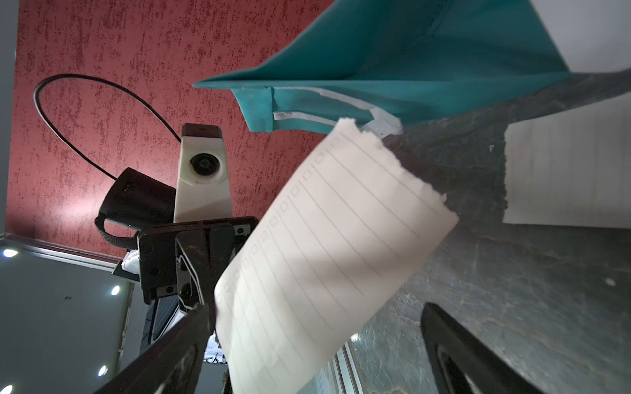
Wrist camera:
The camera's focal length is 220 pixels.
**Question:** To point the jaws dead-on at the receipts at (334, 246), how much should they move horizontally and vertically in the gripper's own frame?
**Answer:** right 0.4 inches, up 1.0 inches

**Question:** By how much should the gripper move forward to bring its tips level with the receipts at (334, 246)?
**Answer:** 0.5 inches

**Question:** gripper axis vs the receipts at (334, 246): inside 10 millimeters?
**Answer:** no

